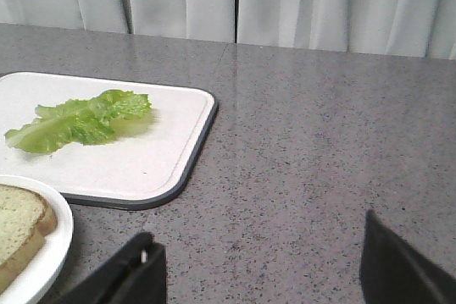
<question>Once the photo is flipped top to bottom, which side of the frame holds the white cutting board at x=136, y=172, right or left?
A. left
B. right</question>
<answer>A</answer>
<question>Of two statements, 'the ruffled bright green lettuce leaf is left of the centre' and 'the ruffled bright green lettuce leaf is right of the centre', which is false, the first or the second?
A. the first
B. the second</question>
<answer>B</answer>
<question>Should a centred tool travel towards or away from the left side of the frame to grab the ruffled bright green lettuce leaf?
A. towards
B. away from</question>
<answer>A</answer>
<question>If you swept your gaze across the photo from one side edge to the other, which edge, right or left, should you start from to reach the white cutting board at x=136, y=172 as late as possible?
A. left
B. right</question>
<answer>B</answer>
